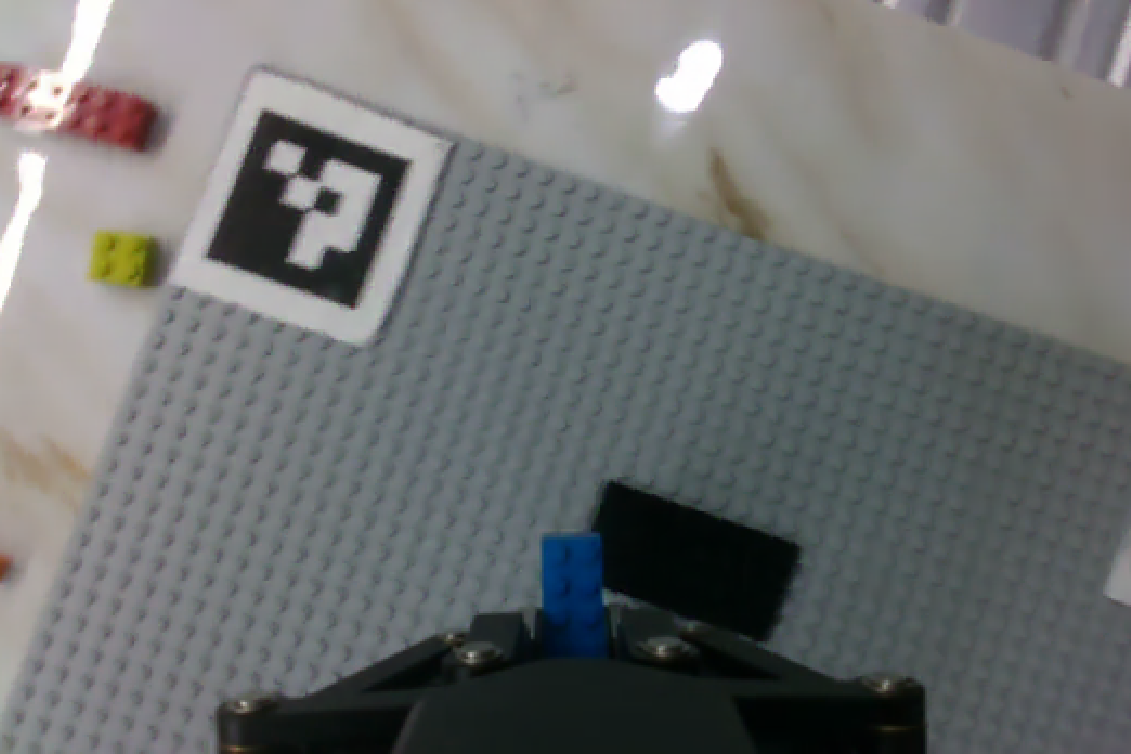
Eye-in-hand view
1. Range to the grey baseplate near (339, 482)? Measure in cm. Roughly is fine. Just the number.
31
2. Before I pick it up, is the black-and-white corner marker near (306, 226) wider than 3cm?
yes
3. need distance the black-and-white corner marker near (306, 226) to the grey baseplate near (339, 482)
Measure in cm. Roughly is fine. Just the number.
8
